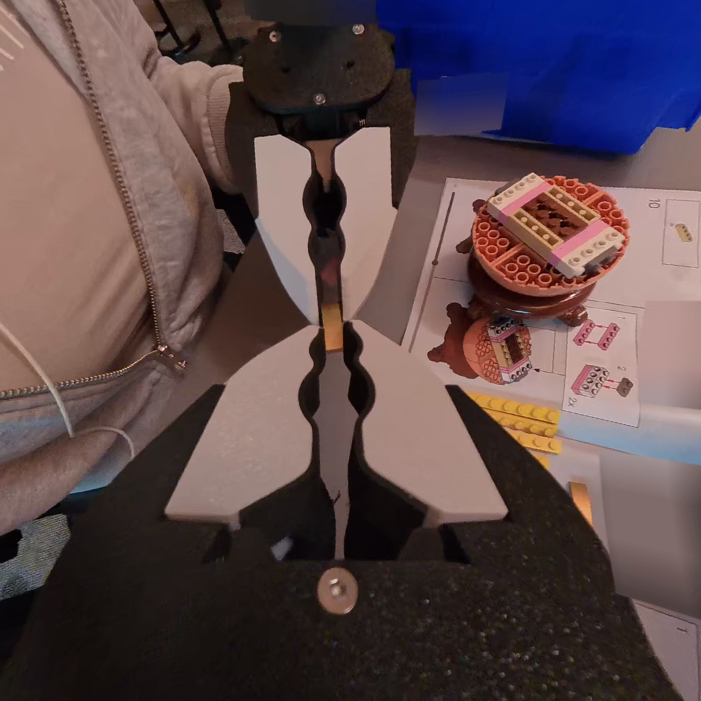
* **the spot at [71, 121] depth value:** 19.1 centimetres
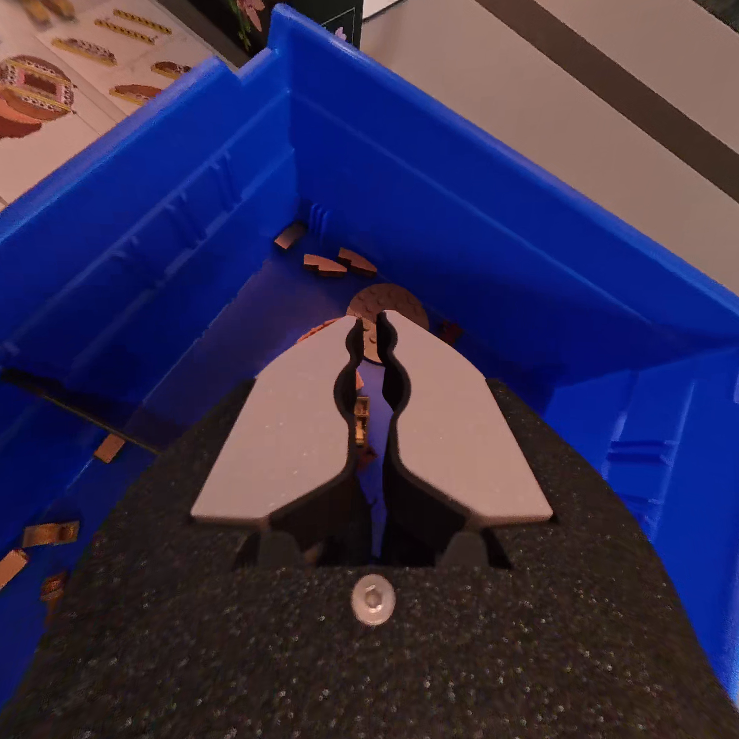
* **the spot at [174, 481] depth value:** 7.1 centimetres
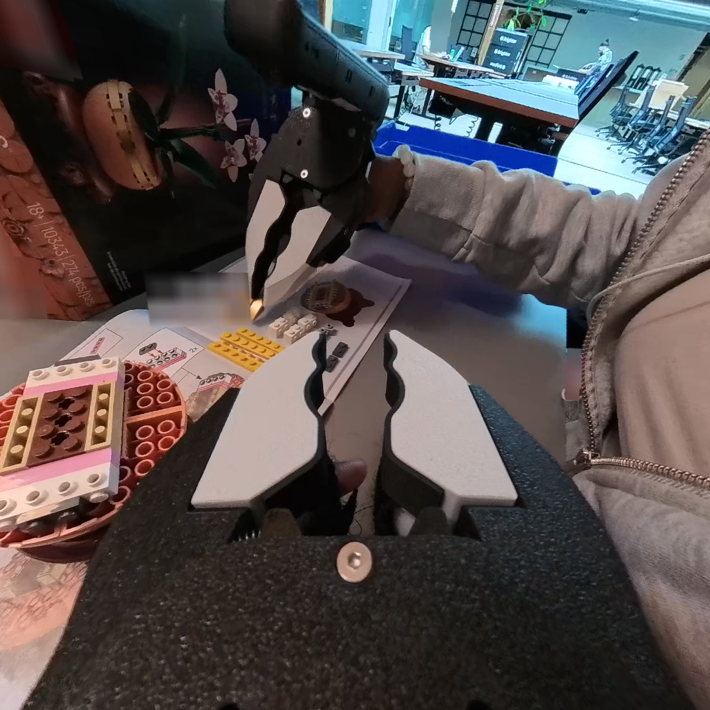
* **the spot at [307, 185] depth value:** 22.8 centimetres
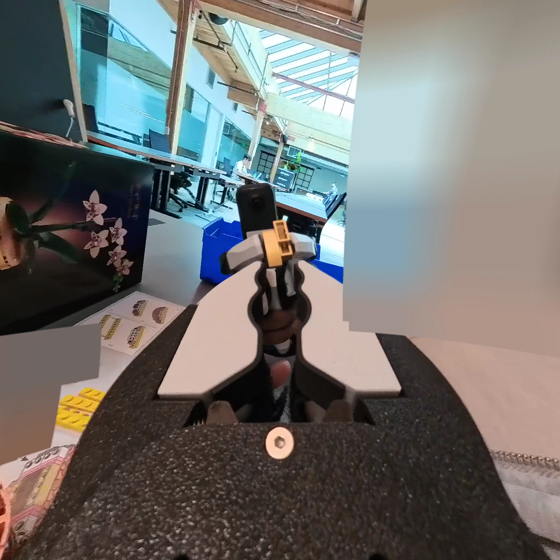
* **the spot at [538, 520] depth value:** 11.6 centimetres
